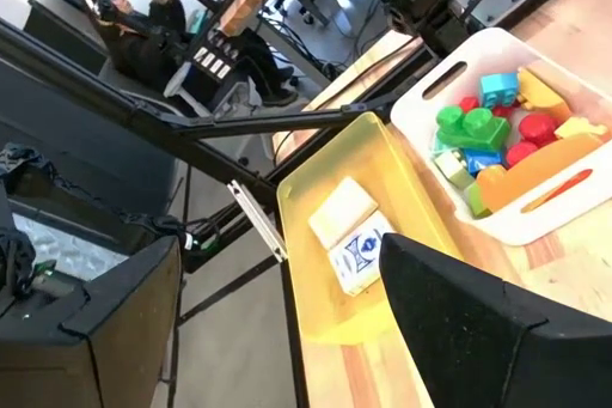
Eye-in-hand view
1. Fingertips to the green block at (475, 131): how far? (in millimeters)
I estimate 356 mm.
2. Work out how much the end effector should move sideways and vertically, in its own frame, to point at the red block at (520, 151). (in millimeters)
Move 240 mm right and 37 mm down.
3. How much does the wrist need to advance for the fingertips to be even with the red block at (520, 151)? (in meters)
About 0.254 m, forward only.
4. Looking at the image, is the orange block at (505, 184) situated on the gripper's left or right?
Looks like right.
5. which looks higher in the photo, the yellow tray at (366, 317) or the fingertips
The fingertips are higher in the photo.
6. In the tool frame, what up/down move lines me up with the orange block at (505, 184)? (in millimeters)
Move the gripper 60 mm down.
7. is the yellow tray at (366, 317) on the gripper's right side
Yep
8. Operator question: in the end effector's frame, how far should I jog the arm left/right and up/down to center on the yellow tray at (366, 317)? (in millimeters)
You'd move 107 mm right and 207 mm down.
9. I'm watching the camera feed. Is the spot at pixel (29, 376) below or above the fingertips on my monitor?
In the picture, the spot at pixel (29, 376) is below the fingertips.
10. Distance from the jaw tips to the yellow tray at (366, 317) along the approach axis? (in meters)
0.231 m.
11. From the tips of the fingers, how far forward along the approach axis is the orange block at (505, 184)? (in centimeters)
Estimated 22.6 cm.
